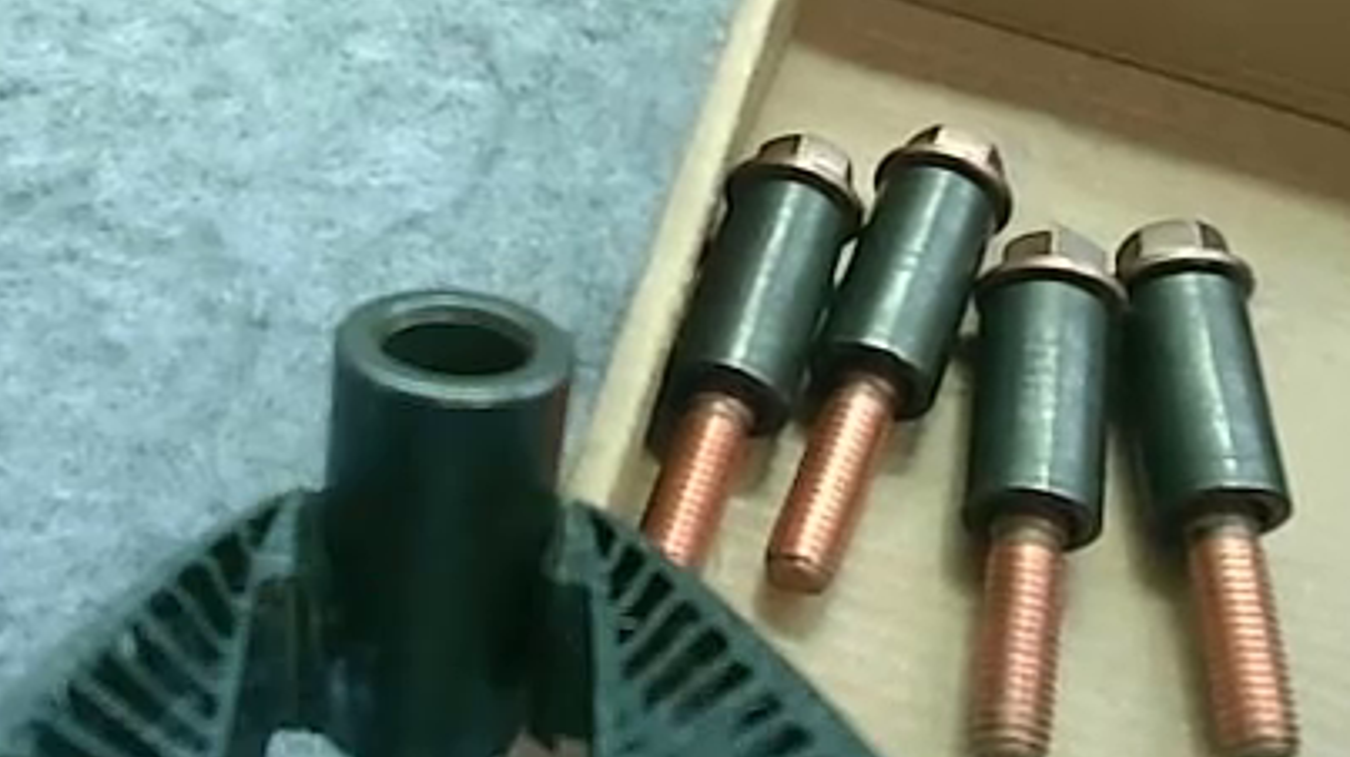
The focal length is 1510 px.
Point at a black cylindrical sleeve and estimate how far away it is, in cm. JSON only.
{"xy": [447, 457], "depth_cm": 11.3}
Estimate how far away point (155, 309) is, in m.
0.22
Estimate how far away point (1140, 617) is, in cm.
20.3
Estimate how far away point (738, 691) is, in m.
0.10
